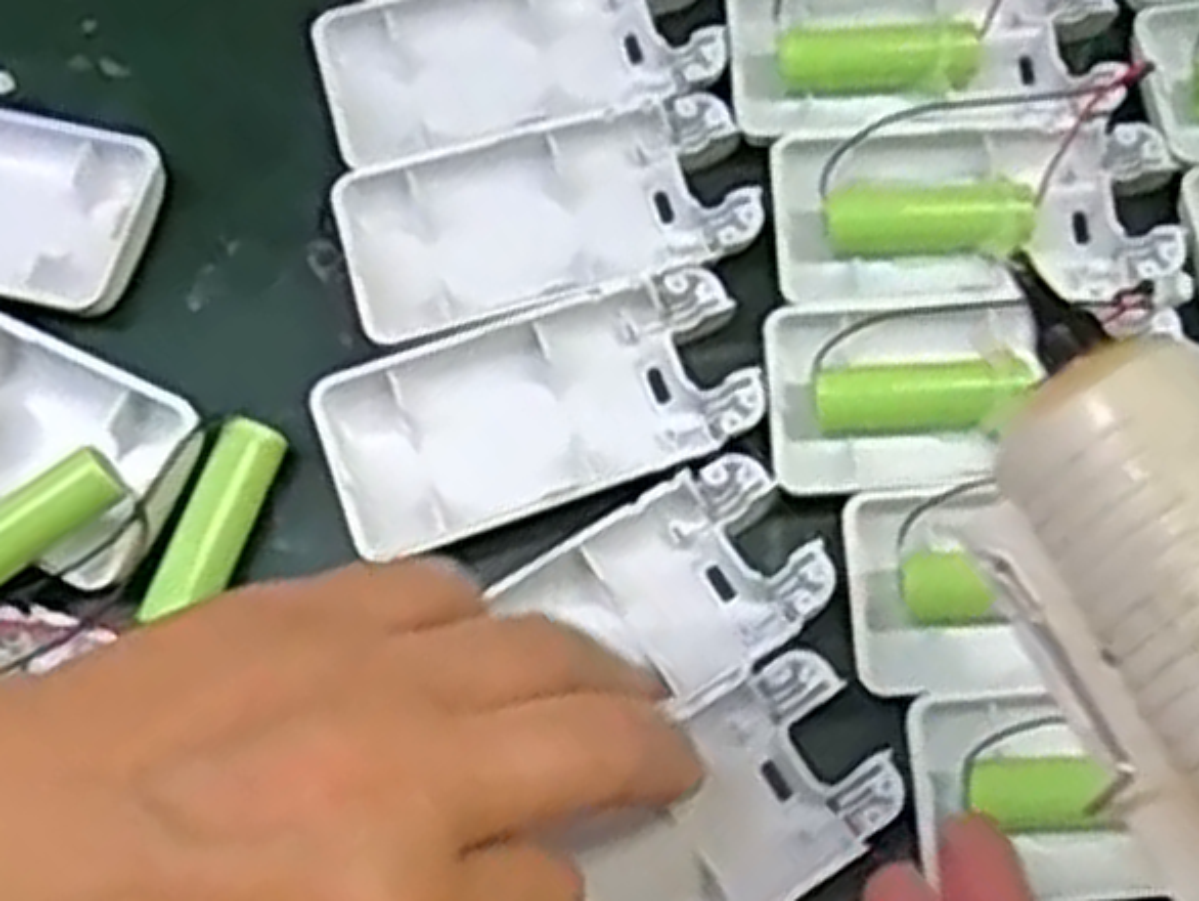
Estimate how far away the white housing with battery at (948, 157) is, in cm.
39.2
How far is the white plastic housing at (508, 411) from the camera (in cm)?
36.8
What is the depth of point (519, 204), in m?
0.382
